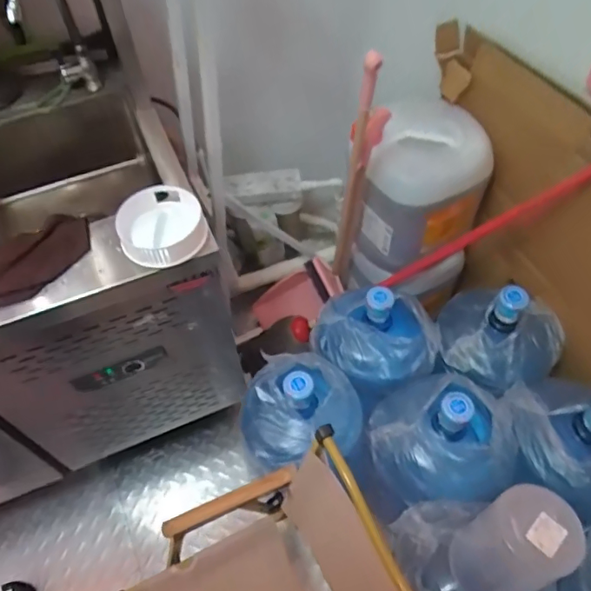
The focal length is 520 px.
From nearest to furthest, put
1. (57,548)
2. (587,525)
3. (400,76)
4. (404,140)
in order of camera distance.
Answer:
1. (587,525)
2. (404,140)
3. (57,548)
4. (400,76)

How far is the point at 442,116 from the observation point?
1.101m

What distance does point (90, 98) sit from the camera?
103.1cm

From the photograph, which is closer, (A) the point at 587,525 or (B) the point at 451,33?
(A) the point at 587,525

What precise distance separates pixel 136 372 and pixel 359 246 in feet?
2.015

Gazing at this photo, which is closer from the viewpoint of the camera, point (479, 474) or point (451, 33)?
point (479, 474)

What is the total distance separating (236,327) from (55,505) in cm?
66.6

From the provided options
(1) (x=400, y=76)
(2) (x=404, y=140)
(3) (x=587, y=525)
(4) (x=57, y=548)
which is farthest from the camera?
(1) (x=400, y=76)

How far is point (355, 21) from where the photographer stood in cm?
124.7

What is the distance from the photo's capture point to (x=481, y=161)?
41.85 inches

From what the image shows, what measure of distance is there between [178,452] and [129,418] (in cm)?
29.8

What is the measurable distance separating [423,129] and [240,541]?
931 millimetres

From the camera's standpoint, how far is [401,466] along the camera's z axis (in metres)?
1.010

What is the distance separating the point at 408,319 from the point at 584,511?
47.8 cm

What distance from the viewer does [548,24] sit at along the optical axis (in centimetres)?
94.0

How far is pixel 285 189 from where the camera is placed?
4.993 feet

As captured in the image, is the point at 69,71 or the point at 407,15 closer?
the point at 69,71

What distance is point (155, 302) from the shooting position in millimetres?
866

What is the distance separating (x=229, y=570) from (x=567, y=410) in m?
0.725

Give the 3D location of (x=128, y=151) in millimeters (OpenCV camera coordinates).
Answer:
(-412, -354, 1287)

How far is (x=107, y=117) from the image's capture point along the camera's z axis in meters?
1.122

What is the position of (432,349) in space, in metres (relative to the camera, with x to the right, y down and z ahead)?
(0.289, 0.115, 1.103)

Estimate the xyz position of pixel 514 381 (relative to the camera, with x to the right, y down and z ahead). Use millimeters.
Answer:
(463, 183, 1108)
